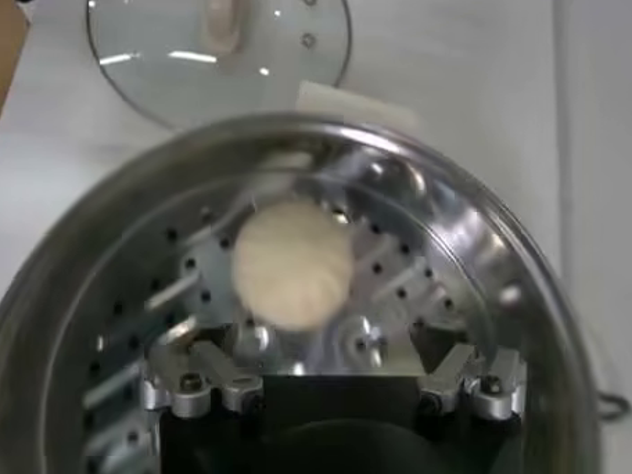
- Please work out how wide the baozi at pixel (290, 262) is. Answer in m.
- Something like 0.074 metres.
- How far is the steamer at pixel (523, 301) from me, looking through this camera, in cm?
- It's roughly 25.0 centimetres from the lens.
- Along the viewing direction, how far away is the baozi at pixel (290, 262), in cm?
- That's 25.3 centimetres.
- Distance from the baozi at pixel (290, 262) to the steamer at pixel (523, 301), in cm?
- It's about 13.1 centimetres.
